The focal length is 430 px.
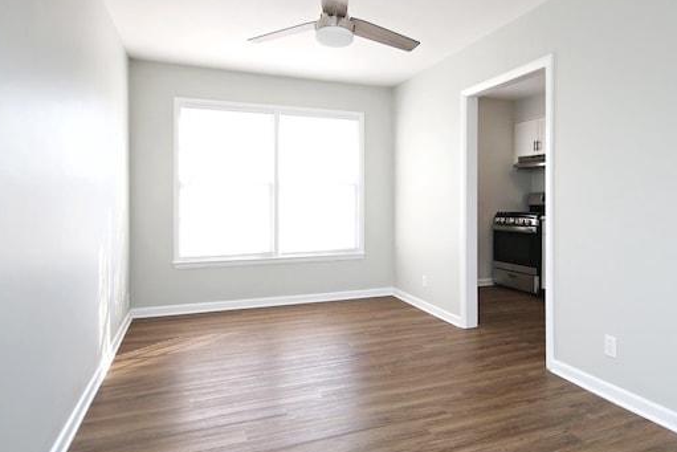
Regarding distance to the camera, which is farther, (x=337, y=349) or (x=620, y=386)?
(x=337, y=349)

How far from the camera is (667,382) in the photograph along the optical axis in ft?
7.68

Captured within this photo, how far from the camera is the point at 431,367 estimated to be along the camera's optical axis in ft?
10.8

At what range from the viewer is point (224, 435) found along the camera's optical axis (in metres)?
2.45

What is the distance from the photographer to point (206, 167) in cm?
500

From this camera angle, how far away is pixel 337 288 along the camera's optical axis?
5538 mm

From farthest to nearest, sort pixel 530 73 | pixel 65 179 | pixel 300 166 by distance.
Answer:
1. pixel 300 166
2. pixel 530 73
3. pixel 65 179

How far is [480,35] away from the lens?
3712 mm

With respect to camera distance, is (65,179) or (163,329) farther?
(163,329)

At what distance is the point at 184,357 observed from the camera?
365 cm

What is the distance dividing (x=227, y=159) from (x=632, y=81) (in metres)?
4.02

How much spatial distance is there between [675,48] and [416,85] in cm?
304

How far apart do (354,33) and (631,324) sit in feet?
8.19

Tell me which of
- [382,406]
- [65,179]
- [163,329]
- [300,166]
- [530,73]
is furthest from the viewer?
[300,166]

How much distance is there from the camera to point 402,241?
5.50 meters

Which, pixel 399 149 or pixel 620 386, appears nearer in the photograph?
pixel 620 386

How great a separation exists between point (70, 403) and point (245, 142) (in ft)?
10.8

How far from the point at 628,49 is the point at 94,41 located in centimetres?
342

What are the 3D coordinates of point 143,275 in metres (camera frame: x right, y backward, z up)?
(-2.08, -4.85, -0.52)

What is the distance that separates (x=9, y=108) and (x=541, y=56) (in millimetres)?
3197

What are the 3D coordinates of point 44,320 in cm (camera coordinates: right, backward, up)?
(-129, -203, -41)

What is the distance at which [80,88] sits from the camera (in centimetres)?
256

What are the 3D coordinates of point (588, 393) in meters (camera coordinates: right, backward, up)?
(1.65, -2.78, -1.09)
